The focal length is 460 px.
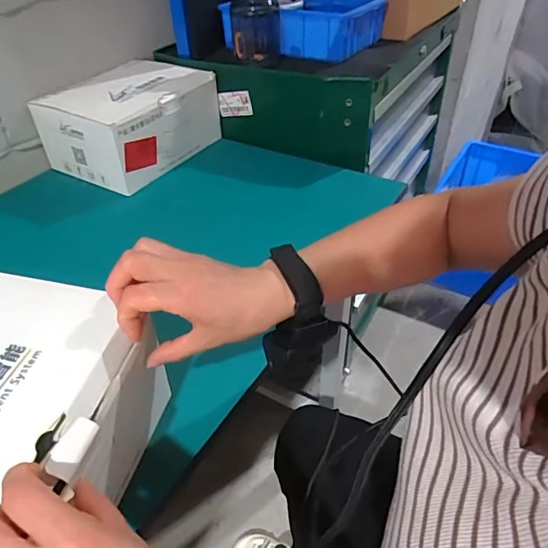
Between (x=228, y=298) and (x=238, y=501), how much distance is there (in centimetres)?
94.1

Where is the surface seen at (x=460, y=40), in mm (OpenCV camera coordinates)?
(539, -674, 1341)

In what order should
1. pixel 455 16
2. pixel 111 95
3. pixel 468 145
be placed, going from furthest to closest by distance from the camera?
pixel 468 145, pixel 455 16, pixel 111 95

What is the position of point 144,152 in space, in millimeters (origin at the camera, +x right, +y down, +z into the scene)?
(-219, -206, 787)

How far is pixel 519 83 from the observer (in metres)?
2.08

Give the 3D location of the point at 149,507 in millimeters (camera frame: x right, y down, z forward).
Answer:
(-106, 199, 396)

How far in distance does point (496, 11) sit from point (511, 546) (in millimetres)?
1804

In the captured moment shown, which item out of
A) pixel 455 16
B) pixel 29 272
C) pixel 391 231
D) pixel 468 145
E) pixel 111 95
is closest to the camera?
pixel 391 231

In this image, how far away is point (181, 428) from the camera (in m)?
0.45

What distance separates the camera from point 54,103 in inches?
31.09

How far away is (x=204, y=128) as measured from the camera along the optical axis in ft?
2.93

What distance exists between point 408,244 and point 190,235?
0.48 metres

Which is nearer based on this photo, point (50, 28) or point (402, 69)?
point (50, 28)

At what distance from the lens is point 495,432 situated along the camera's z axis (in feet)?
0.77

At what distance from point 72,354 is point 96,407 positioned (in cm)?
4.8

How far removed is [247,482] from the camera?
117.0cm

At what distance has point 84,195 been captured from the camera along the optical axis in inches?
31.51

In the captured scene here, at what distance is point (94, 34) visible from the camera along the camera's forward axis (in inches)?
35.01

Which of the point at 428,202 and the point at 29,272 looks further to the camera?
the point at 29,272

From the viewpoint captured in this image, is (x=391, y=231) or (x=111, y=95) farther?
(x=111, y=95)

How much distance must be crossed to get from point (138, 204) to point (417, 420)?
0.62m

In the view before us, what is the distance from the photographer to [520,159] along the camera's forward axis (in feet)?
6.31

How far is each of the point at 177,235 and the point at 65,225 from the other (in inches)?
7.14
